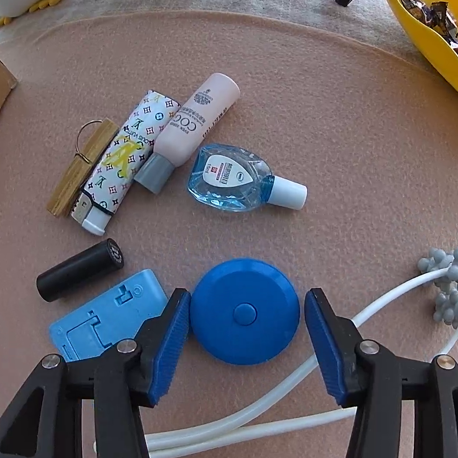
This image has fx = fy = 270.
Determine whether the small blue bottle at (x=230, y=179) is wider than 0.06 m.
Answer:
no
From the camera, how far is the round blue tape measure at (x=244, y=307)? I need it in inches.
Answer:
~4.3 in
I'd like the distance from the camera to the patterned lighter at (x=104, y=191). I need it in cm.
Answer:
~12.1 cm
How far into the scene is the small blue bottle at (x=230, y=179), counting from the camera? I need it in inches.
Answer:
~4.7 in
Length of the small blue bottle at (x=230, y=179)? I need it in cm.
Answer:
~5.5 cm
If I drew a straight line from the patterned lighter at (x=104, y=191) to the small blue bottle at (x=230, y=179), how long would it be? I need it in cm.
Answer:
~6.4 cm
